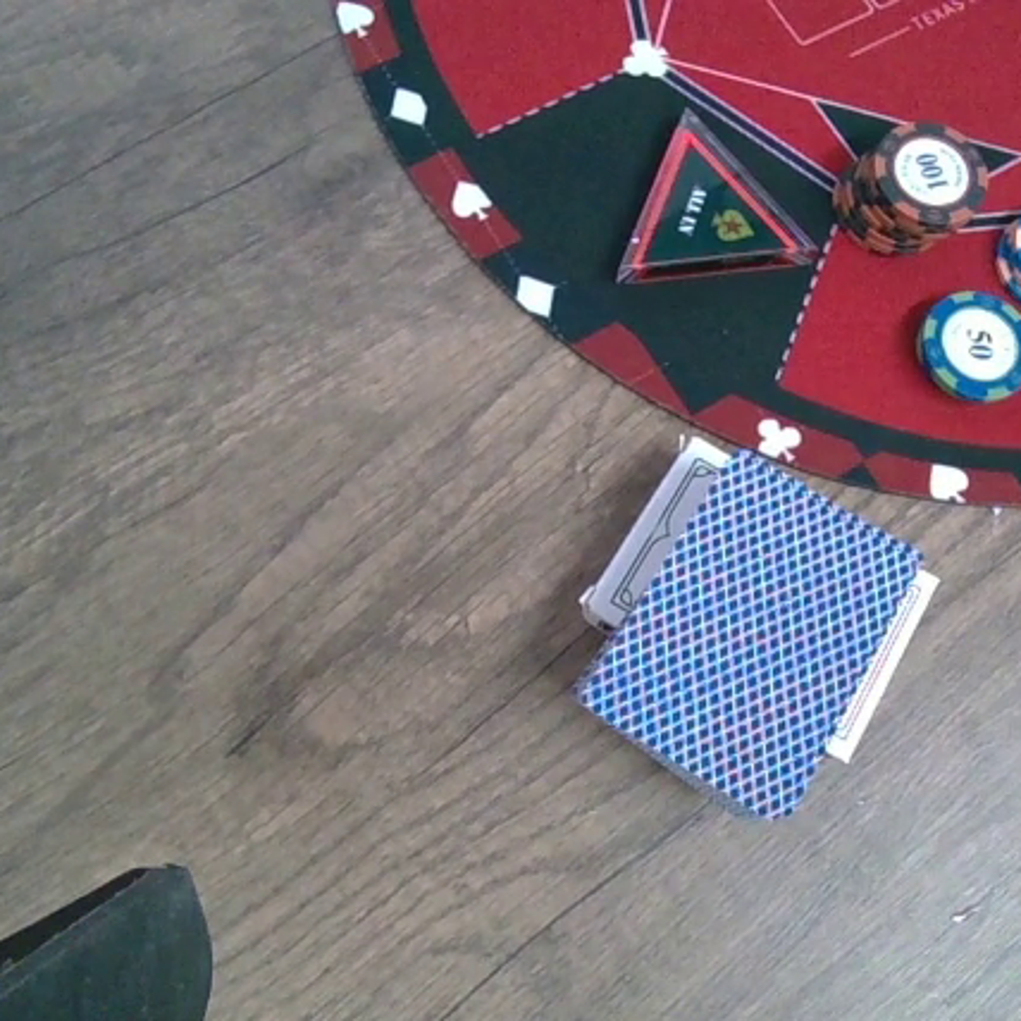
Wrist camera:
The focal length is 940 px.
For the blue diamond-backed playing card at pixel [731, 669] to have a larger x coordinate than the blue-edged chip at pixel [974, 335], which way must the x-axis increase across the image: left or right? Left
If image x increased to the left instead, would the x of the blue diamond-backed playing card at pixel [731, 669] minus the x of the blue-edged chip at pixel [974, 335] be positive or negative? Positive
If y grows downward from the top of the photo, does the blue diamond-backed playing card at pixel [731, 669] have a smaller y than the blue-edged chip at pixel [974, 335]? No
